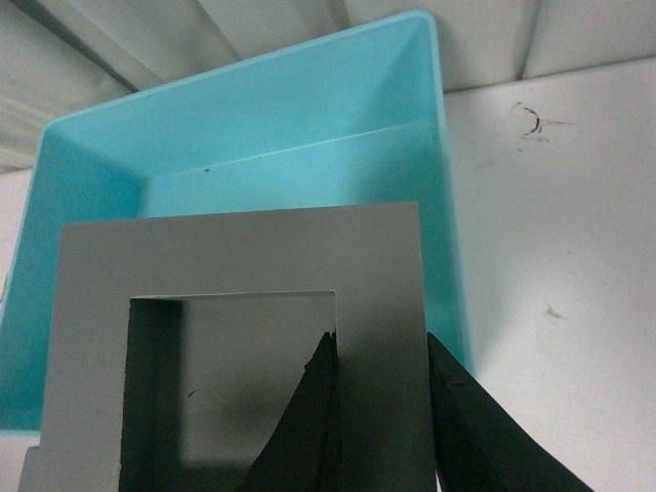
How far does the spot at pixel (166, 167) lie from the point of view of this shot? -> 0.402 m
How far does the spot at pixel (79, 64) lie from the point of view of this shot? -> 0.311 m
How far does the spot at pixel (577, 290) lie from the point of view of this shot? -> 0.263 m
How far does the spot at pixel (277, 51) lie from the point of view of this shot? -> 0.265 m
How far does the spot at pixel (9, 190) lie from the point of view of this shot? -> 0.494 m
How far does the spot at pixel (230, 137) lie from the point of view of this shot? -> 0.353 m
